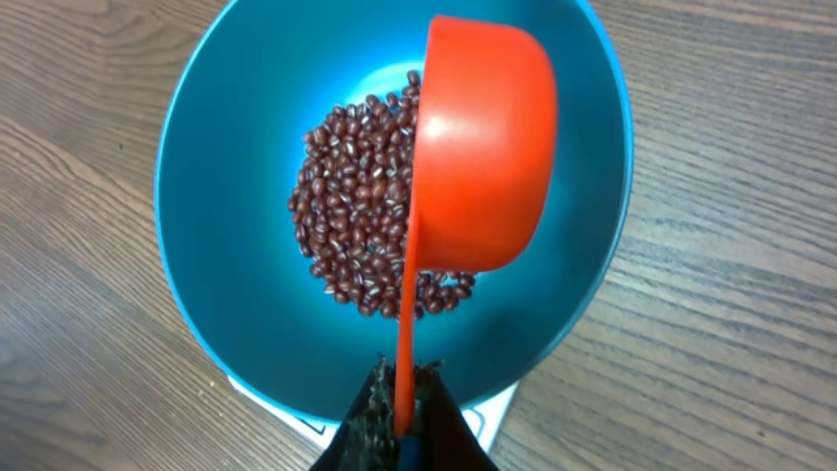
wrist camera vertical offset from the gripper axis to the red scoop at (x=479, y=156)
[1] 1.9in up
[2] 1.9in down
1
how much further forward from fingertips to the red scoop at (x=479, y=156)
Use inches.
0.7in
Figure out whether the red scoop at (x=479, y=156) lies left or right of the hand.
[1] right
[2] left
1
